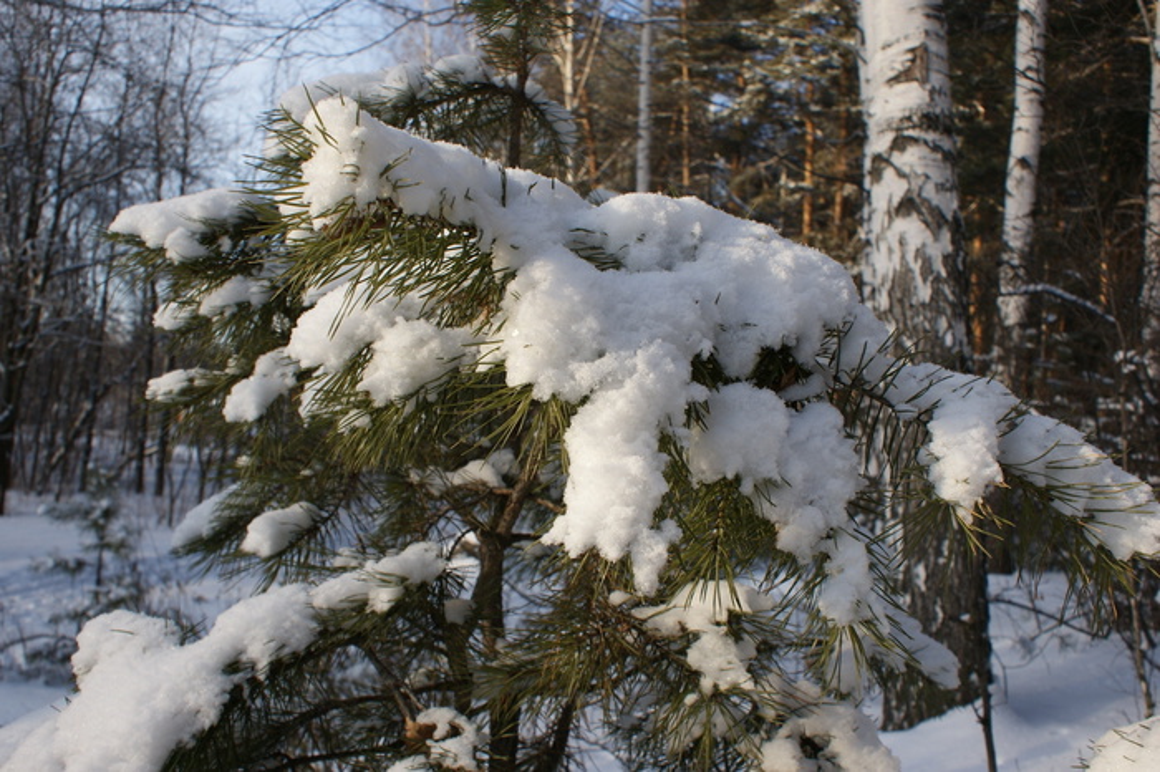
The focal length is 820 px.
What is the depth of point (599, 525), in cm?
48.6
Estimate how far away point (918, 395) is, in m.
0.600
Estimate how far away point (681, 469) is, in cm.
55.1
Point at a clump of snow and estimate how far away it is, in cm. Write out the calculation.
Position in the image: (181, 221)
Endpoints: (110, 231), (252, 199)
Span in the image = √((252 − 110)² + (231 − 199)²) = 146 px
Physical span ≈ 15.0 cm
Depth = focal length × physical span ÷ span in the image = 820 × 15.0 ÷ 146 = 84.2 cm
